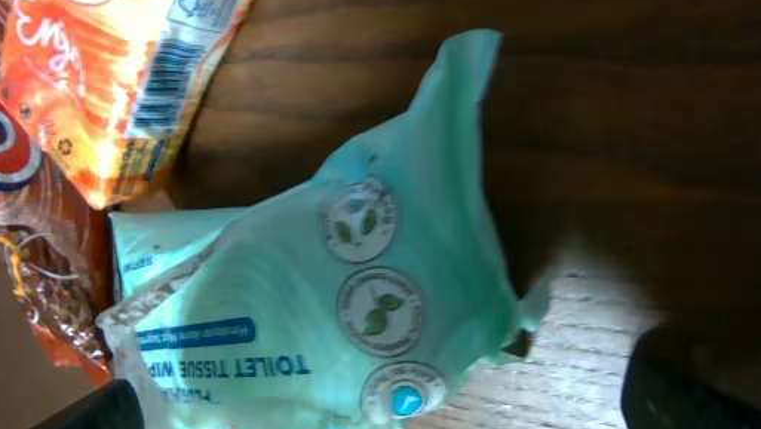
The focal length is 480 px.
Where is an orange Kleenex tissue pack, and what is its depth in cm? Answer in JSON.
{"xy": [117, 33], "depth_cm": 10.7}
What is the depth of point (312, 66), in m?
0.117
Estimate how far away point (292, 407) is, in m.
0.086
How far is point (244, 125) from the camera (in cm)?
13.3
